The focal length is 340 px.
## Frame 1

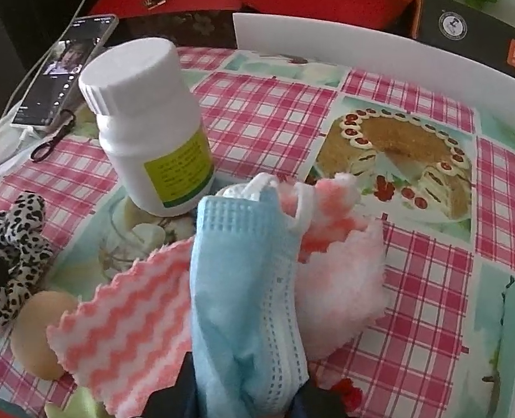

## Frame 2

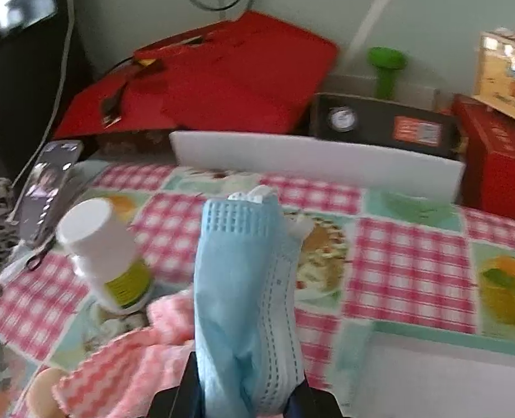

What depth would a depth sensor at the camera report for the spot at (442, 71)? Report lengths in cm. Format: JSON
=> {"value_cm": 56.9}
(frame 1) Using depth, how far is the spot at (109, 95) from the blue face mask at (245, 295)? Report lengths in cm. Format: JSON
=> {"value_cm": 10.8}
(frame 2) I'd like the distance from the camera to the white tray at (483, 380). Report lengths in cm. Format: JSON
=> {"value_cm": 19.8}
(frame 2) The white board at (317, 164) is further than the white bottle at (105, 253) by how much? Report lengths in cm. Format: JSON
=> {"value_cm": 19.6}
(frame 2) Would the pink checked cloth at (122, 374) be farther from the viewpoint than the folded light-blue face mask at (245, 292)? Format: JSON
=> {"value": true}
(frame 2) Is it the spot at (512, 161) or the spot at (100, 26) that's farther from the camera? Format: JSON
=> {"value": "spot at (100, 26)"}
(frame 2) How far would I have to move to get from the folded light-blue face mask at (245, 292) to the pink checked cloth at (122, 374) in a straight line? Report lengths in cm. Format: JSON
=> {"value_cm": 18.6}
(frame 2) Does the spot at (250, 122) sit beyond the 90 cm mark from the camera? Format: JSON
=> {"value": false}
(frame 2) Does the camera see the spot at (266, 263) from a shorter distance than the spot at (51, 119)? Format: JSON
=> {"value": true}
